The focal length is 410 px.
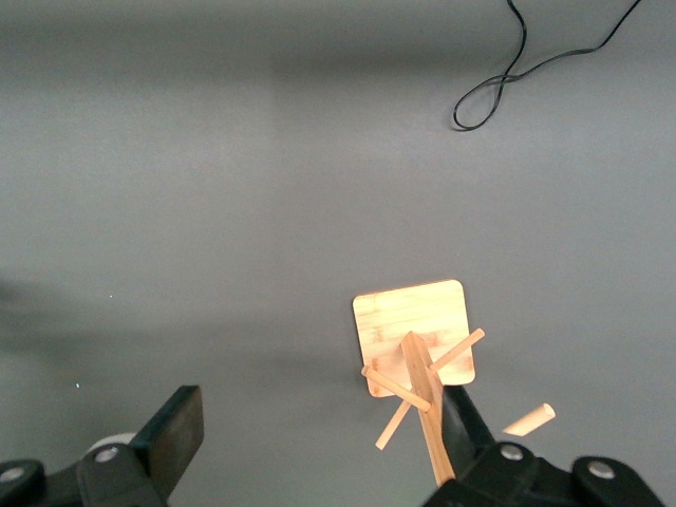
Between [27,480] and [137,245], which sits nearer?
[27,480]

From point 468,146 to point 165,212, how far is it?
0.450m

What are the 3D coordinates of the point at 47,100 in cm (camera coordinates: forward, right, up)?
(58.5, -42.4, 22.3)

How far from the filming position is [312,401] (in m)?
0.639

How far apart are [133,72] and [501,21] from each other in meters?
0.516

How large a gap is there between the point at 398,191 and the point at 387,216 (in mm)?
38

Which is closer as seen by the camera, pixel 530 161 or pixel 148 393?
pixel 530 161

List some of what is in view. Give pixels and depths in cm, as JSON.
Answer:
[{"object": "rack", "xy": [417, 350], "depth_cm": 52.9}]

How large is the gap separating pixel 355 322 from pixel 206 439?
311 mm

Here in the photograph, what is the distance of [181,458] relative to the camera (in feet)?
0.434

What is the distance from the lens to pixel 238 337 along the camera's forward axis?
0.628 m

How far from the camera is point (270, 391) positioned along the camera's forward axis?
0.639m

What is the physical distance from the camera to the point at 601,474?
0.093 m

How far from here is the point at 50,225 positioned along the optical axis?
0.611 meters

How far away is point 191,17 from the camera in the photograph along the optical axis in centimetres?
56.2

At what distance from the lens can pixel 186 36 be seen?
56.6 centimetres

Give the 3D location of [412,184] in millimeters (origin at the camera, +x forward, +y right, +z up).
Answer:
(586, 103, 102)
